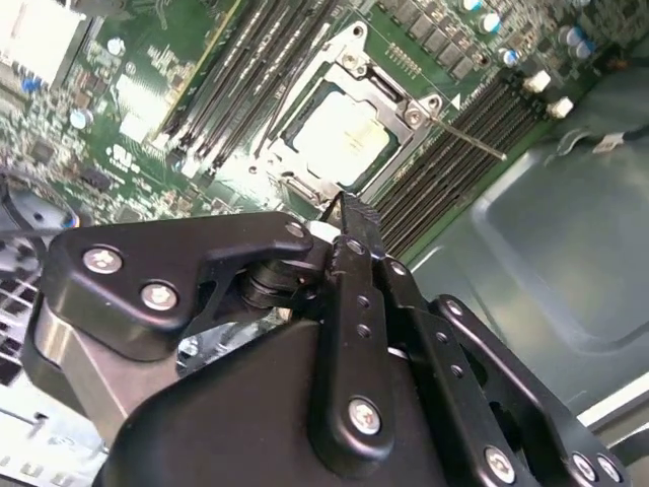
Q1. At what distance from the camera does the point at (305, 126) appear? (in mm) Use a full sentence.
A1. The point at (305, 126) appears at a camera distance of 223 mm.

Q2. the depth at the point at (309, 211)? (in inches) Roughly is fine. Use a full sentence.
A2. The point at (309, 211) is at a depth of 10 in.

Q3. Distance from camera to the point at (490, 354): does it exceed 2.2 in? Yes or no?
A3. yes

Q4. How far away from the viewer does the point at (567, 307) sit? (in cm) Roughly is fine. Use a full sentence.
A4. Along the camera's viewing axis, the point at (567, 307) is 16 cm out.

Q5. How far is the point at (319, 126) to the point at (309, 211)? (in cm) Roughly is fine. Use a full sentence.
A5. The 3D distance between the point at (319, 126) and the point at (309, 211) comes to 6 cm.

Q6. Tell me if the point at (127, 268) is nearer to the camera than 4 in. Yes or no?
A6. yes

